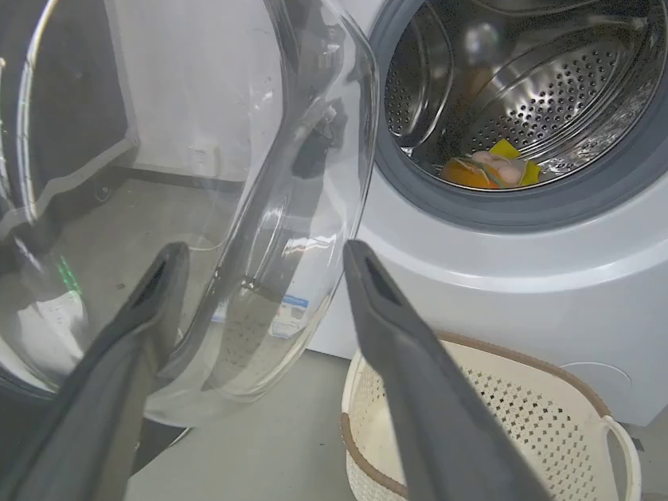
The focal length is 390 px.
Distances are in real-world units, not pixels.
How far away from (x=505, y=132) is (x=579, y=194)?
0.35 meters

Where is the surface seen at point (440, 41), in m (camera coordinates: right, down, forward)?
(0.195, -0.386, 0.729)

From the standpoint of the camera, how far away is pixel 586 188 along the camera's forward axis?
1.592 feet

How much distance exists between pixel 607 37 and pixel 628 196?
1.220 feet

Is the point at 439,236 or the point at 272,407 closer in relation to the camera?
the point at 439,236

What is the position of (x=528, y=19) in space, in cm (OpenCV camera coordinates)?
(33.4, -39.8, 69.3)

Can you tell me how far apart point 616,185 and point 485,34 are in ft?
1.33

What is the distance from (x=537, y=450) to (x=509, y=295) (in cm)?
23.7

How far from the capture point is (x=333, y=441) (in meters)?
0.61

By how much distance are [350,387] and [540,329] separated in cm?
27.4

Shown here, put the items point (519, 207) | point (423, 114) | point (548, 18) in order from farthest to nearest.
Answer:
point (423, 114) > point (548, 18) > point (519, 207)

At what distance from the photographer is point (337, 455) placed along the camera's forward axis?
0.59m

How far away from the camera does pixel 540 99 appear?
2.465ft

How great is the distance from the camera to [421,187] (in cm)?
50.6

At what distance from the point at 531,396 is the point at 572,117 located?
0.48m

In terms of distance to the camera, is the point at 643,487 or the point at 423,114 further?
the point at 423,114

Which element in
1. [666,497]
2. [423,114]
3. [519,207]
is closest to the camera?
[519,207]

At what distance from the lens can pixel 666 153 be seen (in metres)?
0.43

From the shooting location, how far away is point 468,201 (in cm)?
52.7

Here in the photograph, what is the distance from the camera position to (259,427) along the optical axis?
61.3 cm

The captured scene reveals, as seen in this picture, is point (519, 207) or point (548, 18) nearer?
point (519, 207)

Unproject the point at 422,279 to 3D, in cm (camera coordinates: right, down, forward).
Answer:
(11.8, 3.9, 56.2)

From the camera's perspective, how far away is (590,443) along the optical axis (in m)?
0.52
